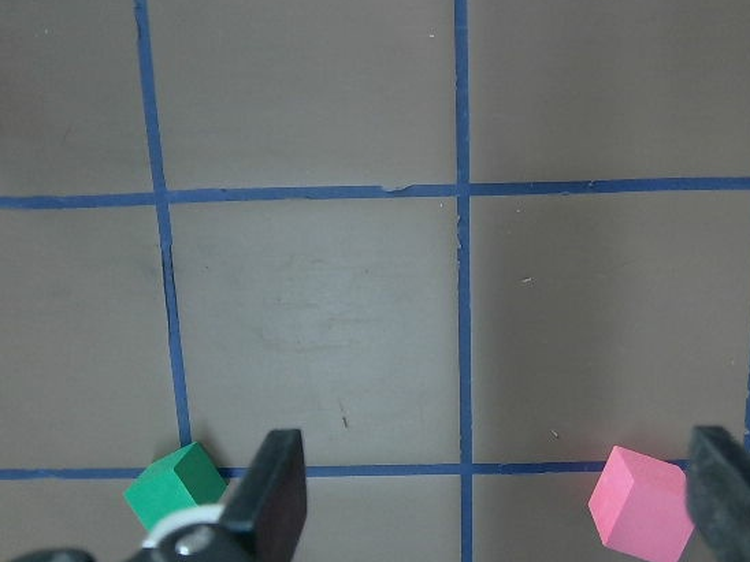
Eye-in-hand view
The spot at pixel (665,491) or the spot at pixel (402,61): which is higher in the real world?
the spot at pixel (665,491)
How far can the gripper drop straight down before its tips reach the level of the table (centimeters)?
approximately 35.6 centimeters
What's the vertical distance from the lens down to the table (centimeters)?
approximately 50.4 centimeters
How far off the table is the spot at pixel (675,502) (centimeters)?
approximately 6.3 centimeters
